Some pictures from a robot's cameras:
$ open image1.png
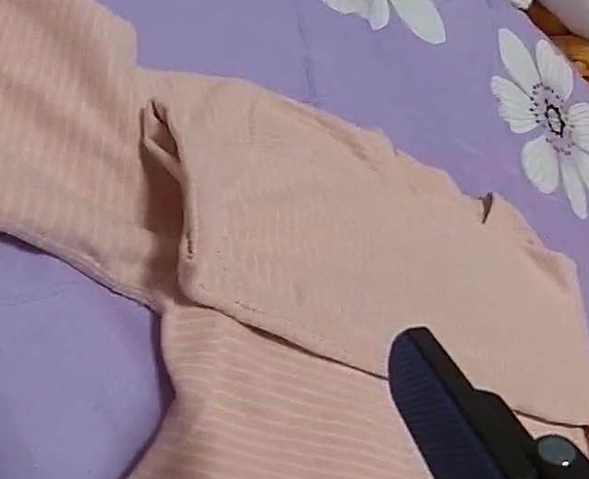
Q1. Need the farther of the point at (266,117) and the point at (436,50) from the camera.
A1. point at (436,50)

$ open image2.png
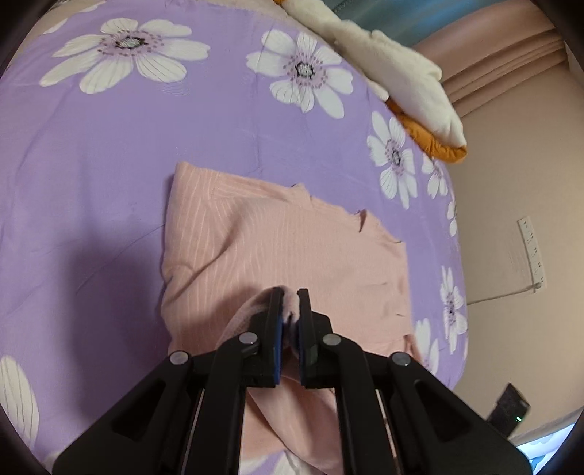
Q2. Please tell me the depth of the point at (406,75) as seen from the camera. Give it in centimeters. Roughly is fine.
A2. 42

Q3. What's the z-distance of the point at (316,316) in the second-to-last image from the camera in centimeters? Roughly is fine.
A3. 25

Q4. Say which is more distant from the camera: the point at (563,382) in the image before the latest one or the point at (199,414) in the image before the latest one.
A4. point at (563,382) in the image before the latest one

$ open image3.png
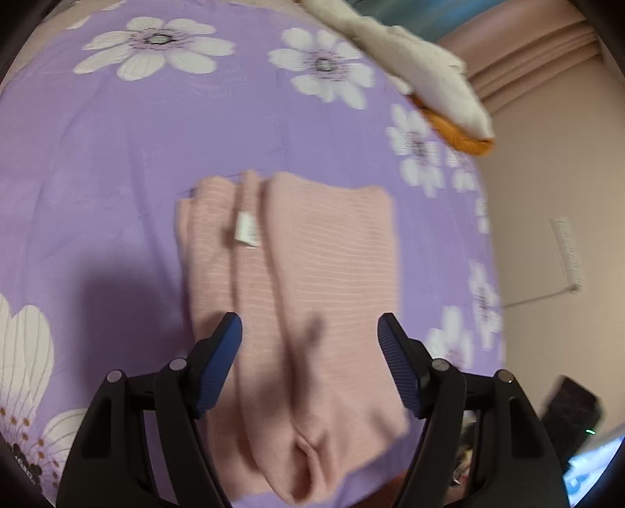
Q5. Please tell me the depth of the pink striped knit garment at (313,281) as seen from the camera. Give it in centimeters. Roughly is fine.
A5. 17

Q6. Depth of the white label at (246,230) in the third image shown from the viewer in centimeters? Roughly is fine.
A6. 15

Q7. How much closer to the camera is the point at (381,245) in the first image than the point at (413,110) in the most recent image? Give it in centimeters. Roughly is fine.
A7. 20

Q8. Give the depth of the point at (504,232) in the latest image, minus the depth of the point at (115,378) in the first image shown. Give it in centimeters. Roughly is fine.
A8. 83

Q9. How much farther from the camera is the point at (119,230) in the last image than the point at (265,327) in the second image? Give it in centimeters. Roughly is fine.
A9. 4

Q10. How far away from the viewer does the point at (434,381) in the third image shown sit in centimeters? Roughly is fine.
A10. 7

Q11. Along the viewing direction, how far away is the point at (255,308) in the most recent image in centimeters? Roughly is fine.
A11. 14

